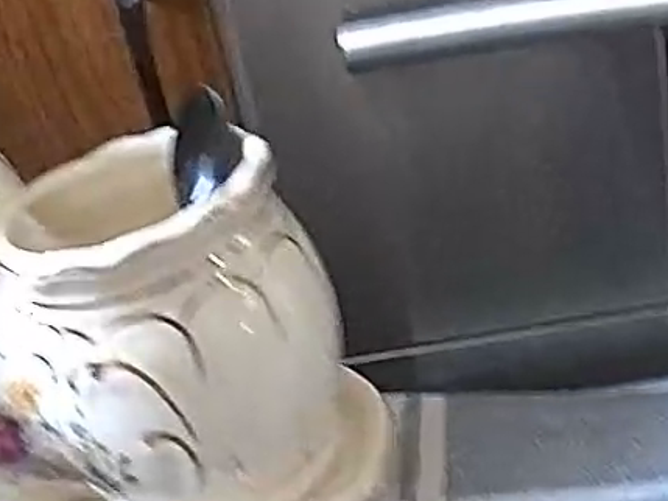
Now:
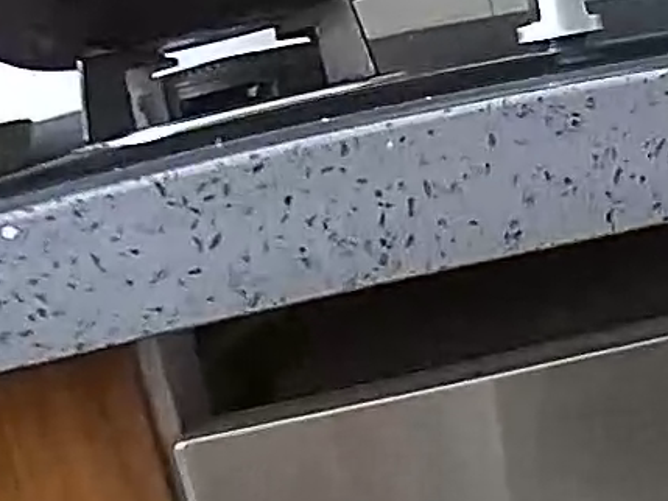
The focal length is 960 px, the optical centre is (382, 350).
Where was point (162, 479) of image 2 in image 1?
out of view
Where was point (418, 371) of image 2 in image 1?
out of view
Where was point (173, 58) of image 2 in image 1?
out of view
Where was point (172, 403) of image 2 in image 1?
out of view
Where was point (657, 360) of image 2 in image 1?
out of view
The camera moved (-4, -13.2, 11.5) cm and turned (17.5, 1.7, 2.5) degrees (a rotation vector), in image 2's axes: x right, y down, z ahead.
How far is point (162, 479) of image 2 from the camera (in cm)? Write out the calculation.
Same point in image 1: out of view, so can't triangulate
Depth ≈ 30.4 cm
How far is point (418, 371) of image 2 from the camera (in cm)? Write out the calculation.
Same point in image 1: out of view, so can't triangulate
Depth ≈ 31.3 cm
